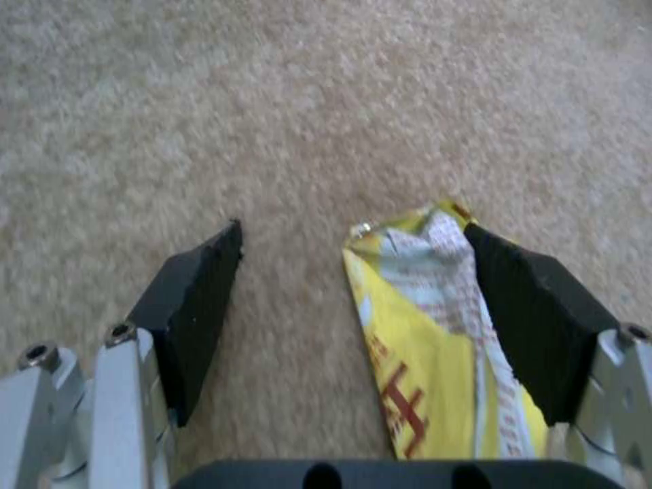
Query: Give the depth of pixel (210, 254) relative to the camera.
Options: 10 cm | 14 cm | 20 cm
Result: 10 cm
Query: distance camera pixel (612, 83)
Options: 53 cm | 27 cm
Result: 27 cm
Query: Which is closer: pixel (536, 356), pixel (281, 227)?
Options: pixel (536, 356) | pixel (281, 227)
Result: pixel (536, 356)
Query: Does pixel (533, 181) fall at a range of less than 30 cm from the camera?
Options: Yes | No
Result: Yes
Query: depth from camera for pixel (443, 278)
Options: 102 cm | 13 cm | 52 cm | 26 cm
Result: 13 cm
